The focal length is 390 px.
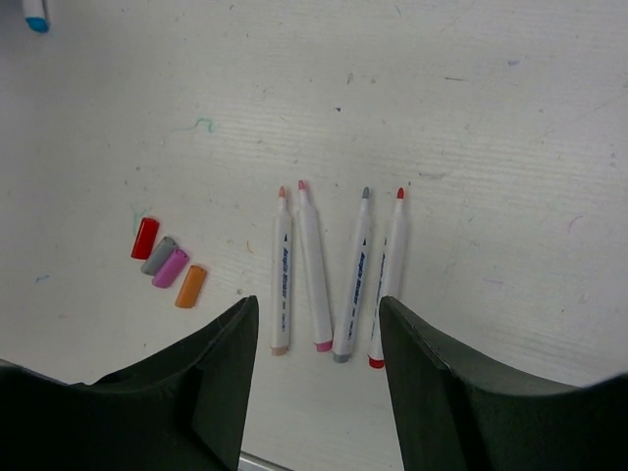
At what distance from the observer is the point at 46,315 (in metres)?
0.323

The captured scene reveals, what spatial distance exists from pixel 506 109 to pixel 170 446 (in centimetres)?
23.3

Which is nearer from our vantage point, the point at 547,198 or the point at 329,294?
the point at 547,198

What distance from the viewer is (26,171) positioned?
1.054ft

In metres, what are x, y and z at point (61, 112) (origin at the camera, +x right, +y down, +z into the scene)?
(-0.211, -0.105, 0.308)

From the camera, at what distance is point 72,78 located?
0.304 metres

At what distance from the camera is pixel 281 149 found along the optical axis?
0.849 ft

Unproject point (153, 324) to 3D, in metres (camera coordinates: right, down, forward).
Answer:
(-0.129, 0.063, 0.293)

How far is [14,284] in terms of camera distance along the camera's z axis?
1.089 feet

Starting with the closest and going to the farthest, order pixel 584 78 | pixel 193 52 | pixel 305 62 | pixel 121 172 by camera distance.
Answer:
1. pixel 584 78
2. pixel 305 62
3. pixel 193 52
4. pixel 121 172

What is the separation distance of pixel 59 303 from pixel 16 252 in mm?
63

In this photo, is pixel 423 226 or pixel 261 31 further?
pixel 261 31

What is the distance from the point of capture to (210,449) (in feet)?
0.273

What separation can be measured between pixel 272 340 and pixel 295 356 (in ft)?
0.063

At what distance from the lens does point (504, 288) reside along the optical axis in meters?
0.225

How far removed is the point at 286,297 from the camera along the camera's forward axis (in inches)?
10.13

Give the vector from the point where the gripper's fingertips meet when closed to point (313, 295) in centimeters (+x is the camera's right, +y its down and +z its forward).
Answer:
(-0.4, 1.8, 10.4)

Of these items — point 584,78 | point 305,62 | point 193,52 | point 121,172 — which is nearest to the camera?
point 584,78

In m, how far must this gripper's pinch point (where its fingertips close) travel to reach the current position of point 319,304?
0.106

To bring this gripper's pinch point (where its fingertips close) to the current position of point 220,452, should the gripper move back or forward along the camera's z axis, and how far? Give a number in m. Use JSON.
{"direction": "back", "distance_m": 0.059}

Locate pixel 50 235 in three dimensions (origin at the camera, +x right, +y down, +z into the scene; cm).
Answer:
(-22.6, -0.6, 31.8)

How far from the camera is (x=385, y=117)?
23.9cm

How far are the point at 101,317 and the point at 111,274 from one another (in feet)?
0.122

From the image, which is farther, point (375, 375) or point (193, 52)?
point (193, 52)

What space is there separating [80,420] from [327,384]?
0.228 m

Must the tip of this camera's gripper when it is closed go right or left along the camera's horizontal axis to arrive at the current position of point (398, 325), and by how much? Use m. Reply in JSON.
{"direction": "right", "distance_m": 0.024}

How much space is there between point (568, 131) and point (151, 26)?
0.948ft
